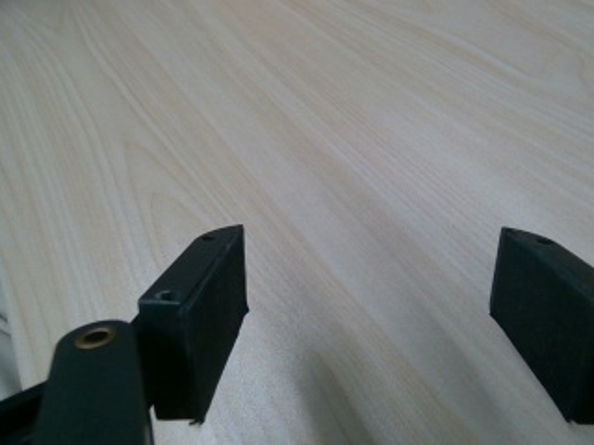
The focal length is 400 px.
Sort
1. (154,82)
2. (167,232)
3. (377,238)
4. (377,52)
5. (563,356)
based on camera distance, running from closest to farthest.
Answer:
1. (563,356)
2. (377,238)
3. (167,232)
4. (377,52)
5. (154,82)

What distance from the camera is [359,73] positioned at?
19.3cm

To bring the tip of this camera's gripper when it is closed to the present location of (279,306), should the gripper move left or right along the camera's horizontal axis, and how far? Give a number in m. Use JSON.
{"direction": "left", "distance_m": 0.024}

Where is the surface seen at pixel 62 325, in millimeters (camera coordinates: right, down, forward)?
(-84, 37, 151)

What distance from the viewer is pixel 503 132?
154 mm

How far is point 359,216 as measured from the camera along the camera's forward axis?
148 mm

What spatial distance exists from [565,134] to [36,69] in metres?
0.29

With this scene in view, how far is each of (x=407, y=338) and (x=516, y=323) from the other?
4.0 cm

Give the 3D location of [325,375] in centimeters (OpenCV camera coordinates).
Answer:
(0.9, 4.6, 12.1)

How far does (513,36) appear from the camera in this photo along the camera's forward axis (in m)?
0.18

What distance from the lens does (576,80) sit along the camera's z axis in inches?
6.33

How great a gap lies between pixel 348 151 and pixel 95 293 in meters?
0.11

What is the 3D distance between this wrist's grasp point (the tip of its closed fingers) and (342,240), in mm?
33

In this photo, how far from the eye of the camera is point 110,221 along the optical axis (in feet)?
0.57

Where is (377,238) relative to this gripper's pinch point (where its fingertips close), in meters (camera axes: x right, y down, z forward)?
(0.011, -0.001, 0.030)

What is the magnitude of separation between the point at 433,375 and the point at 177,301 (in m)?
0.08

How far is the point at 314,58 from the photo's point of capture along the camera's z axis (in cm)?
20.6

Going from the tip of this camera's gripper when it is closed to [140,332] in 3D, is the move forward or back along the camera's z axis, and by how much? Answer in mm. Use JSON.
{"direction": "back", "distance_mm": 42}

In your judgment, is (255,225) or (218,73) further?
(218,73)

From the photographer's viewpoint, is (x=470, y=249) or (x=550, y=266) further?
(x=470, y=249)

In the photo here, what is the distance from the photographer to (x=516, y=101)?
0.16 m

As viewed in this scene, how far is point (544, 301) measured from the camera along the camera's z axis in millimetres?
75

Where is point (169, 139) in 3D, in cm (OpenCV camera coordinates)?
(-5.9, -3.9, 19.5)

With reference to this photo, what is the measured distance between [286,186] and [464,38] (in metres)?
0.12

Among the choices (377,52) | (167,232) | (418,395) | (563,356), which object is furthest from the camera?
(377,52)

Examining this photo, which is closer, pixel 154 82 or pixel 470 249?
pixel 470 249

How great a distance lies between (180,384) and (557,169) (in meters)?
0.14
